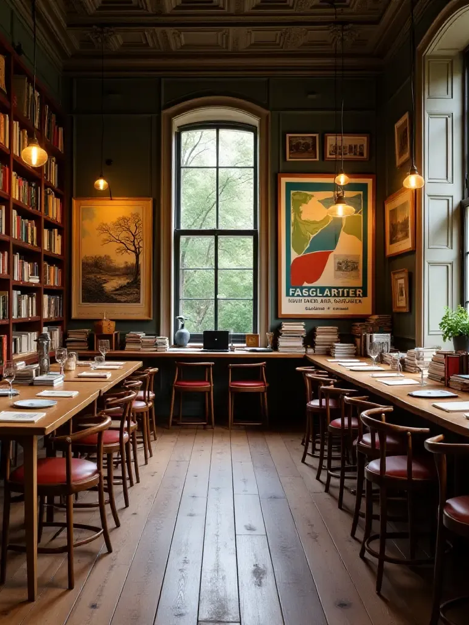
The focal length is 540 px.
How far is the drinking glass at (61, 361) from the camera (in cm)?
495.1
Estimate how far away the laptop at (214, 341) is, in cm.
698.8
